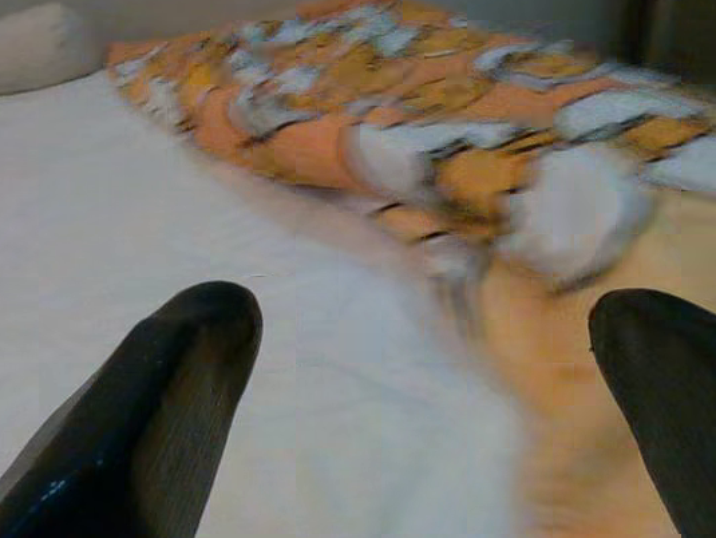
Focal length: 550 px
Does the gap between the lens and point [319, 497] exceed 6 inches?
(A) Yes (B) No
(A)
I want to know how far point [521, 93] is from point [565, 158].
(A) 4 inches (B) 13 inches (C) 7 inches (D) 23 inches
(B)
Give the depth of point [355, 521] relative to the camera.
(A) 10 inches (B) 6 inches (C) 4 inches
(A)
Can you tell how far point [418, 438] is from the camera?
(A) 6 inches (B) 11 inches
(B)
What's the depth to point [19, 106]?
(A) 38 inches (B) 171 inches (C) 103 inches (D) 63 inches
(A)
Tell me how far it is between point [418, 438] and point [541, 353].
(A) 3 inches (B) 5 inches (C) 2 inches (D) 1 inch
(A)
